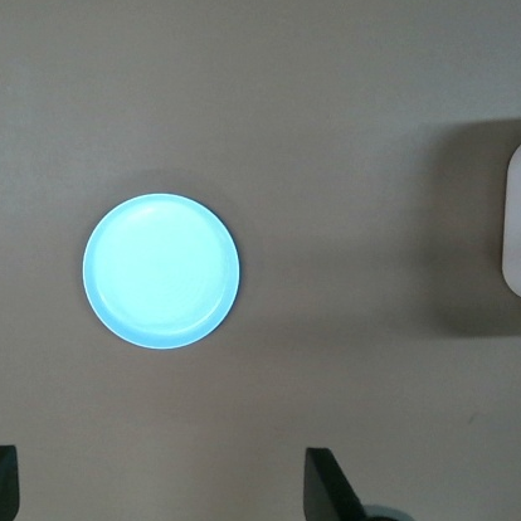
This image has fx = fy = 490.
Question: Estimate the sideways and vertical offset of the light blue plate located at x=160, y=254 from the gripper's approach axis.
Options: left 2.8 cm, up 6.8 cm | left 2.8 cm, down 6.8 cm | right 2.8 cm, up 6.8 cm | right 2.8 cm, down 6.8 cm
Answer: left 2.8 cm, up 6.8 cm

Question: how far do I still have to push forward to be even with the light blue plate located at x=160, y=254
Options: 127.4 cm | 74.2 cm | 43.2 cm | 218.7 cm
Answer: 43.2 cm

